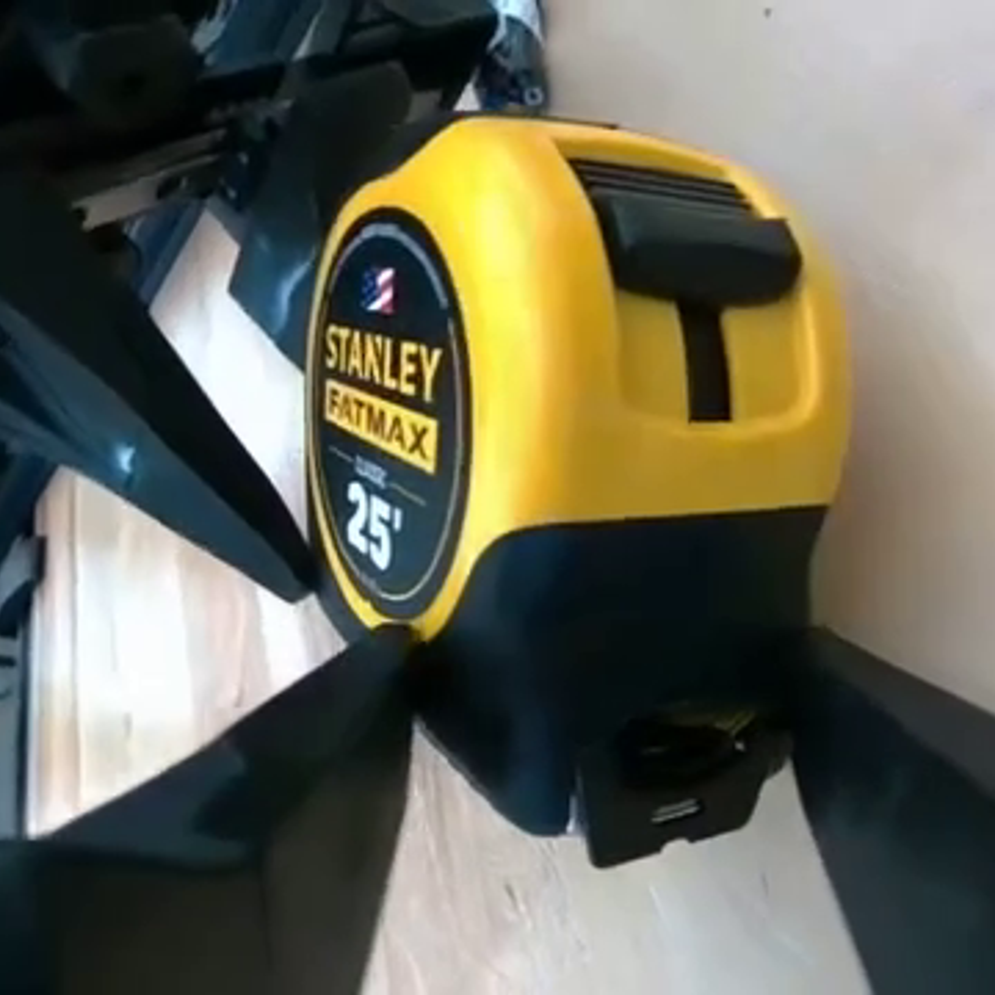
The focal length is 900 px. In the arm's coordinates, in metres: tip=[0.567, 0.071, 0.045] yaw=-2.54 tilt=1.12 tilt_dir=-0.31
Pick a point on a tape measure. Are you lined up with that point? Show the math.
Tape measure: at (579, 415)
Where the gripper would land if lowered straight down: (603, 653)
Error right in the picture ≈ 0.025 m (measured in the arm's xy plane; from this camera angle, the point appears left of the landing spot)
Error up in the picture ≈ 0.013 m
Picture right, in the arm's axes = (cos(yaw), sin(yaw)) = (cos(-2.54), sin(-2.54)) = (-0.824, -0.566)
Picture up, in the arm's axes = (-sin(yaw), cos(yaw)) = (0.566, -0.824)
Move = error right × picture right + error up × picture up = 0.025 × (-0.824, -0.566) + 0.013 × (0.566, -0.824) = (-0.013, -0.025) m
Target = tip + move = (0.567, 0.071) + (-0.013, -0.025) = (0.554, 0.046) m
Distance to move = √((-0.013)² + (-0.025)²) = 0.028 m
Lined up (within 0.02 m)? 0.028 ≥ 0.02, so no
